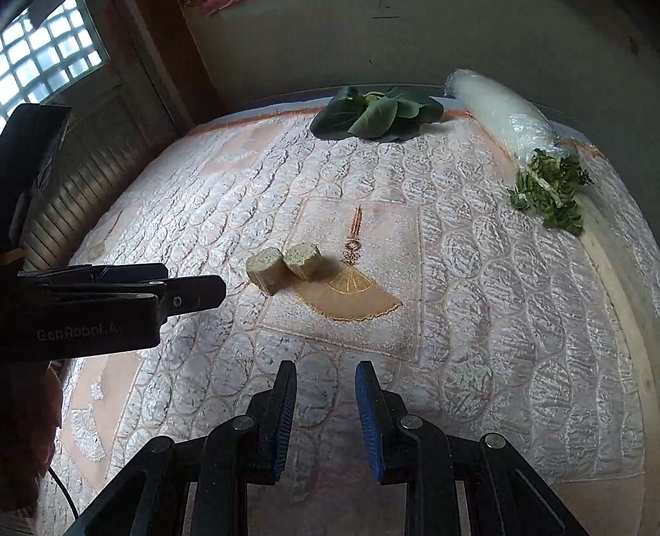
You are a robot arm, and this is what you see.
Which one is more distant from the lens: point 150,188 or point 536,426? point 150,188
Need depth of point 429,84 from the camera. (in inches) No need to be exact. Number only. 18
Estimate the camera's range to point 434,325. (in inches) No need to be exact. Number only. 6
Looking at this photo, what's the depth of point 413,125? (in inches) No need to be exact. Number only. 12
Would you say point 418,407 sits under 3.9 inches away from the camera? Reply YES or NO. NO
